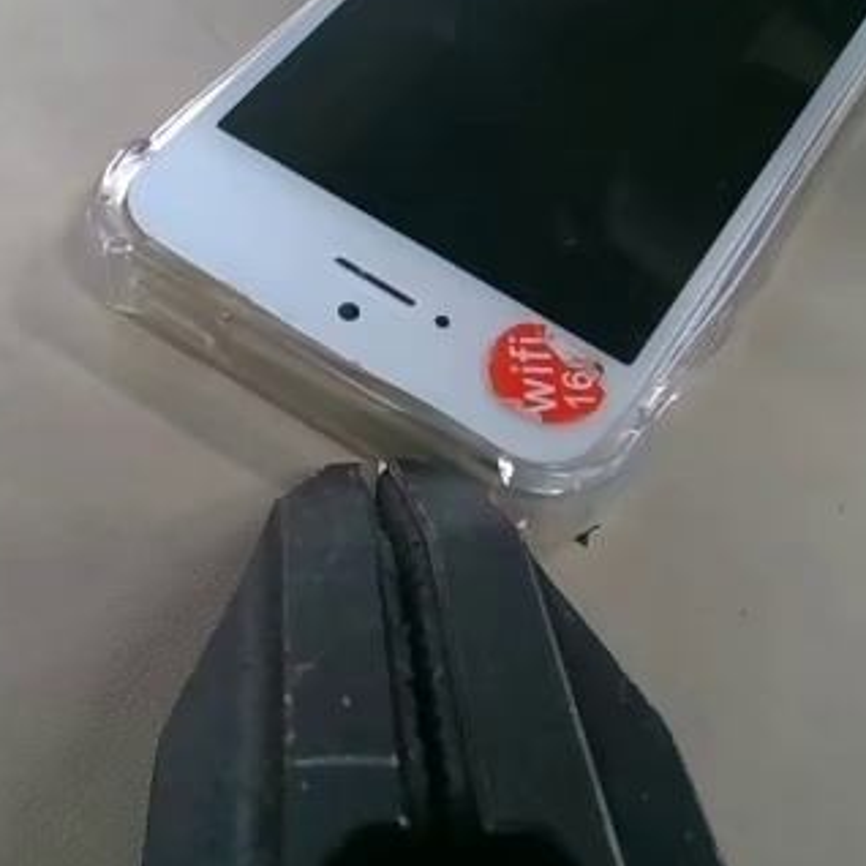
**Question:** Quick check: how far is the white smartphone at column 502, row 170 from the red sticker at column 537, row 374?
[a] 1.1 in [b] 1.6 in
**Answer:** a

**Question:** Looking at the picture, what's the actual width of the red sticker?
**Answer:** 0.4 in

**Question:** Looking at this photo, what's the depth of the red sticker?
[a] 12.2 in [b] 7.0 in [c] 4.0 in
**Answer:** c

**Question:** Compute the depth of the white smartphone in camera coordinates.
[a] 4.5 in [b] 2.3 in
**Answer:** a

